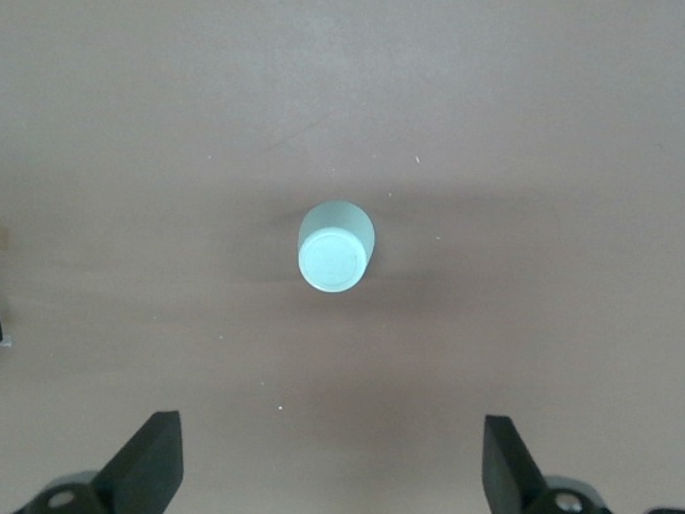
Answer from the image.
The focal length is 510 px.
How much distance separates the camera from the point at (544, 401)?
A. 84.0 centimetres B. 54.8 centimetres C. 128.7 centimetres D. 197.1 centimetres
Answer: B.
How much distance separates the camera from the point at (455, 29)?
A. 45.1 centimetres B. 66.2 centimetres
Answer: A.
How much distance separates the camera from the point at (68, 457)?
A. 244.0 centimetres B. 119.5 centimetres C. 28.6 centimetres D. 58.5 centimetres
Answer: D.
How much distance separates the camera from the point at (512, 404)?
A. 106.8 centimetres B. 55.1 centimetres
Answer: B.
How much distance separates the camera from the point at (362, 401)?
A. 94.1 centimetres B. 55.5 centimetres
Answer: B.
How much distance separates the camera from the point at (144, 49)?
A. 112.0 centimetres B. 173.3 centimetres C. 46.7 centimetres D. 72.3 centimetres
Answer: C.
